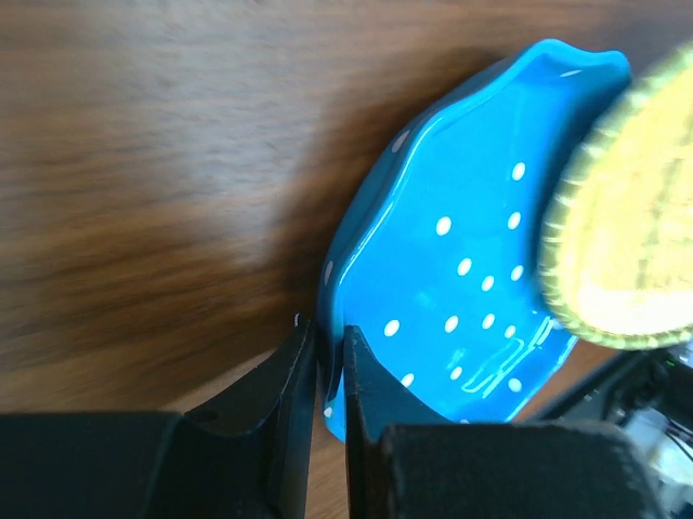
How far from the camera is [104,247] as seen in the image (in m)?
0.105

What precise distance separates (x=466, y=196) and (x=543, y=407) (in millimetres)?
256

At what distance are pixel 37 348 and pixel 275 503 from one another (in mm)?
78

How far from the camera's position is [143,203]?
10.6cm

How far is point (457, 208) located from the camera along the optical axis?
16.5 cm

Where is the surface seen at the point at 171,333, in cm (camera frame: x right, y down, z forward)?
(-5.4, 2.1, 12.5)

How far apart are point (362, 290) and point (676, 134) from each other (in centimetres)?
15.0

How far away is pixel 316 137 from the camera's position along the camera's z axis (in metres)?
0.126

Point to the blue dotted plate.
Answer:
(466, 270)

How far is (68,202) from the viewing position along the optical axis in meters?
0.097

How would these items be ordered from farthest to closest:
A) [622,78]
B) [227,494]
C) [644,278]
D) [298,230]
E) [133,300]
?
[644,278] → [622,78] → [298,230] → [133,300] → [227,494]

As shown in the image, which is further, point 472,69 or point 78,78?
point 472,69

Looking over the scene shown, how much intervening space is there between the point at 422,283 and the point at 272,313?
63 mm

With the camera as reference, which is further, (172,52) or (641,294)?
(641,294)

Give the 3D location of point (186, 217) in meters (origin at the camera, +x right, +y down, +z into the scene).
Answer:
(-0.045, -0.012, 0.114)

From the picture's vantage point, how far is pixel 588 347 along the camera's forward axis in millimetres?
351

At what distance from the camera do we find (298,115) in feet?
0.393

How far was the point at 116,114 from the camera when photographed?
0.095m
